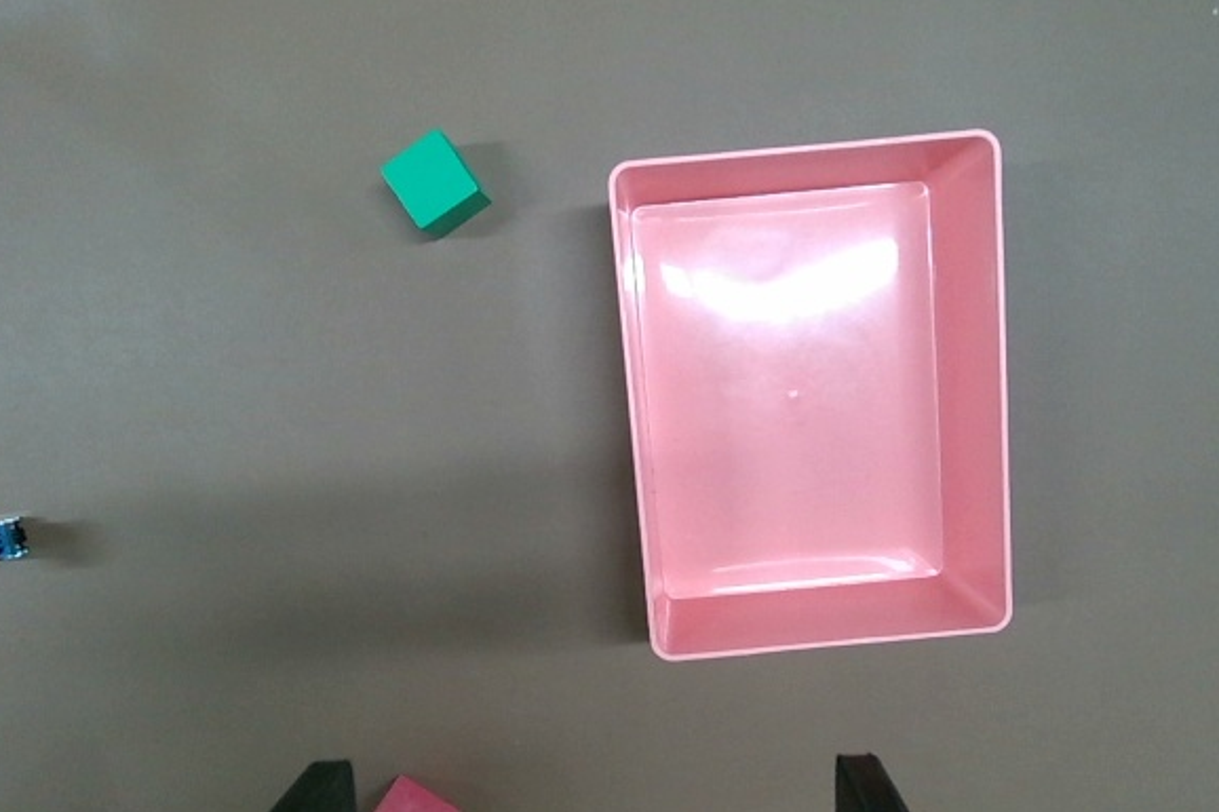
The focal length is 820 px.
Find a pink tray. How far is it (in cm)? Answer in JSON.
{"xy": [810, 290], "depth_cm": 59.9}
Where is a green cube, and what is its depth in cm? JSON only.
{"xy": [431, 182], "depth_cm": 54.4}
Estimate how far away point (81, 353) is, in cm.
61.0
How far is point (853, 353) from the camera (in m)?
0.606
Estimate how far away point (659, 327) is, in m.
0.605
